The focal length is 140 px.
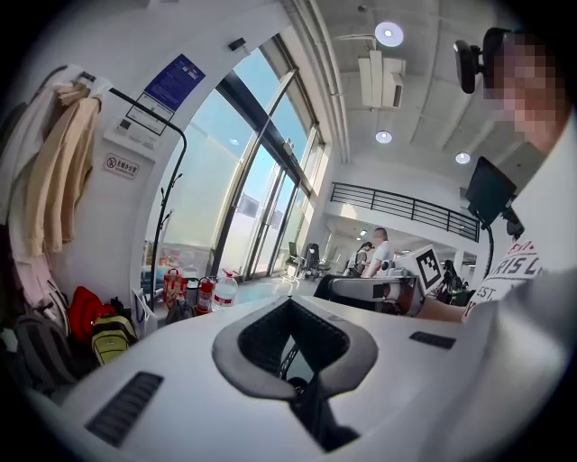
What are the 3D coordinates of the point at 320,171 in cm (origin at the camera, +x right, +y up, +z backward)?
(97.1, 186.2, -409.2)

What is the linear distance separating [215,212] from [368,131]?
5.420 meters

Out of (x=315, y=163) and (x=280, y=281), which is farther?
(x=315, y=163)

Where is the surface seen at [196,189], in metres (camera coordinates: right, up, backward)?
(-1.077, 0.478, -1.366)

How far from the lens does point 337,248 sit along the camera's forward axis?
5.417 meters

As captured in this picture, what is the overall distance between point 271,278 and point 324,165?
12.204 feet

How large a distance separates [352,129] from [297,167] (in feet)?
10.481

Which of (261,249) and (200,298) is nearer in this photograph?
(200,298)

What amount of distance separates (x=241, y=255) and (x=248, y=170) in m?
1.422

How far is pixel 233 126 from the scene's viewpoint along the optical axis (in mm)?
1502

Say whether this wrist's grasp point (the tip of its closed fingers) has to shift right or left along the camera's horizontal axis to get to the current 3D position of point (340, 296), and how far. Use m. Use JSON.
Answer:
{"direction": "right", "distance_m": 0.066}

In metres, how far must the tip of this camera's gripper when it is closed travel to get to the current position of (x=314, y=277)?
4.294

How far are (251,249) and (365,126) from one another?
529.7cm

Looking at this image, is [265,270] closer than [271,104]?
No

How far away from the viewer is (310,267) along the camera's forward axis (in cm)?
409.7

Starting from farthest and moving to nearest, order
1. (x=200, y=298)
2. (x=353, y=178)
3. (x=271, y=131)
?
1. (x=353, y=178)
2. (x=271, y=131)
3. (x=200, y=298)

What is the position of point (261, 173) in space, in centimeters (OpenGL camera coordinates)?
(-48.3, 97.3, -221.6)

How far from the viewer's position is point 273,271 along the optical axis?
3.324 meters

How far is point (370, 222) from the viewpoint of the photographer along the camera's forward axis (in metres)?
4.330

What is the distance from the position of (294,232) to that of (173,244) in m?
2.903

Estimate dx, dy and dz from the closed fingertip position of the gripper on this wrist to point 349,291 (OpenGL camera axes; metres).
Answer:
(0.077, -0.035, -0.067)

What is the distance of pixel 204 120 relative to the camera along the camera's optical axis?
115.3 cm

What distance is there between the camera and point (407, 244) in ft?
14.702

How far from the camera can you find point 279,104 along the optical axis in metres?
2.089

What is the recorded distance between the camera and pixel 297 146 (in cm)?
307.0

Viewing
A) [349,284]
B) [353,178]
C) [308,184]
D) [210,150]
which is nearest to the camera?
[349,284]

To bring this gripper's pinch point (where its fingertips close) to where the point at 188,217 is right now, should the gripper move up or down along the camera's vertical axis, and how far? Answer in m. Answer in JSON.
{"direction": "up", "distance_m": 0.196}
